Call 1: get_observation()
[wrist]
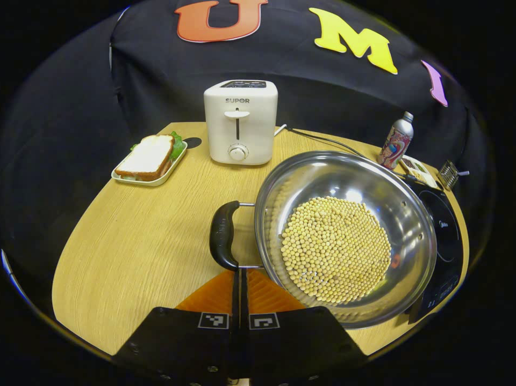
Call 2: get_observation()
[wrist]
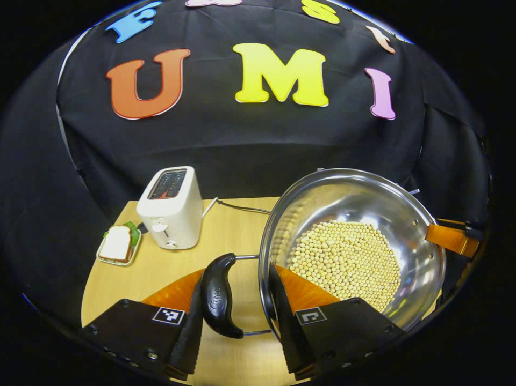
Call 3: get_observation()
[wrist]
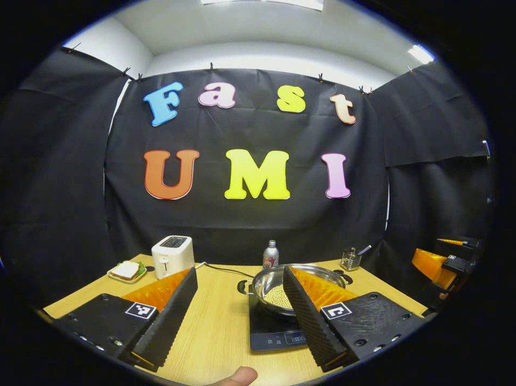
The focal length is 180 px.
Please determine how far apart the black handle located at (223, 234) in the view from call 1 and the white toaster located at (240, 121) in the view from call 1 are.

18.9 cm.

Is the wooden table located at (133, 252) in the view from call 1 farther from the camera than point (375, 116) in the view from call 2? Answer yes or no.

No.

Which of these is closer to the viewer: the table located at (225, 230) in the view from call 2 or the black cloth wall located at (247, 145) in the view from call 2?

The table.

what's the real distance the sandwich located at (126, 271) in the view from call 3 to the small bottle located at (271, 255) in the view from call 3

55.0 cm.

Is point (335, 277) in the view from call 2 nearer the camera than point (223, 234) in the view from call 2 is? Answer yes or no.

Yes.

